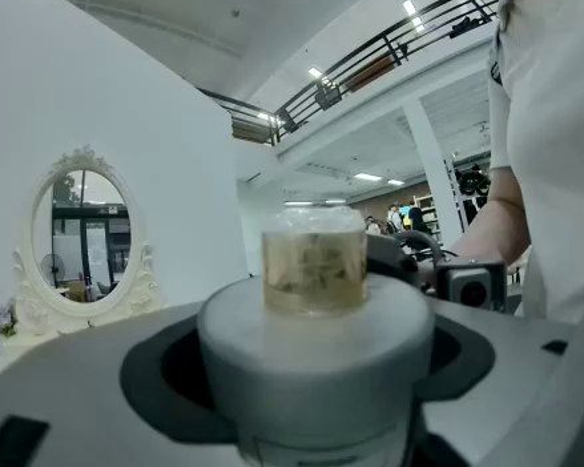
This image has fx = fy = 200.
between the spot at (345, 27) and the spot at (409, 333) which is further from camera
the spot at (345, 27)
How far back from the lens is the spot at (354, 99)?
about 2.31 meters
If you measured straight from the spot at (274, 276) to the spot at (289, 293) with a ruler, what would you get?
about 0.01 meters
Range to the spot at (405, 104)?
about 1.88 meters
